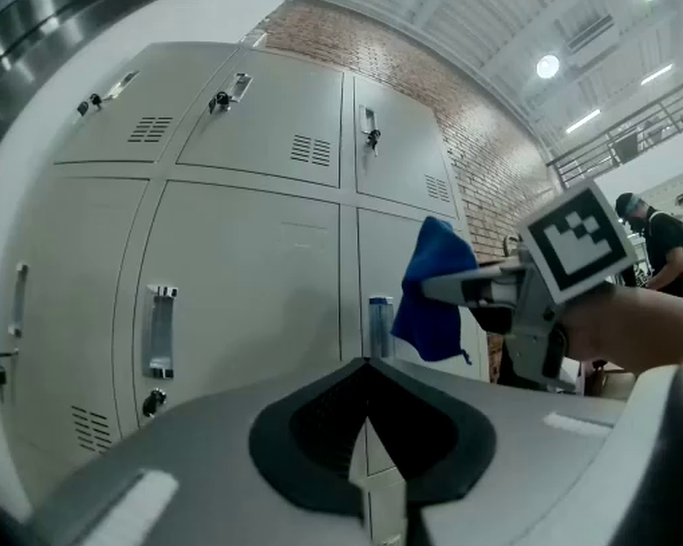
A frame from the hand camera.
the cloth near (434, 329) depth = 206 mm.
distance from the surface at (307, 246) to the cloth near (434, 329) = 196 mm.
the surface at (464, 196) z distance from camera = 1338 mm.
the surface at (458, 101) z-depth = 1906 mm.
